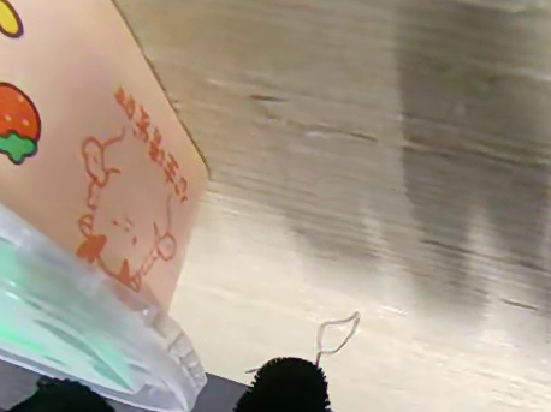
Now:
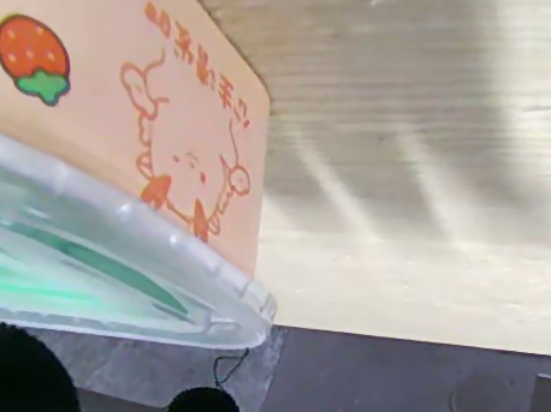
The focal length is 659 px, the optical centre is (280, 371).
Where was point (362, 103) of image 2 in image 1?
[290, 203]
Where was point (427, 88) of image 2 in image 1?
[345, 206]
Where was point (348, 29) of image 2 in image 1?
[286, 146]
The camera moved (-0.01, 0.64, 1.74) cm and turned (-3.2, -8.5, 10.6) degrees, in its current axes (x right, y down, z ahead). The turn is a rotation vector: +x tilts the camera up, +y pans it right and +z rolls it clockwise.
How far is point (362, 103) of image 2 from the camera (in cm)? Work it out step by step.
Same point in image 1: (290, 203)
Lens distortion: small
Without the rotation = (290, 203) rotated by (3.2, 8.5, -10.6) degrees = (354, 153)
Shift in y = 153 - 103 = 50 px
Pixels from centre = 153 - 371 = -218 px
Depth = (focal length * move down - pixels from centre * move ahead) / shift = (659 * 0.64 - (-218) * 1.74) / 50 = (421.76 - (-379.32)) / 50 = 801.08 / 50 = 16.0 cm
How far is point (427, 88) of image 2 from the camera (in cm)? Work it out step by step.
Same point in image 1: (345, 206)
Lens distortion: small
Without the rotation = (345, 206) rotated by (3.2, 8.5, -10.6) degrees = (411, 143)
Shift in y = 143 - 88 = 55 px
Pixels from centre = 143 - 371 = -228 px
Depth = (focal length * move down - pixels from centre * move ahead) / shift = (659 * 0.64 - (-228) * 1.74) / 55 = (421.76 - (-396.72)) / 55 = 818.48 / 55 = 14.9 cm
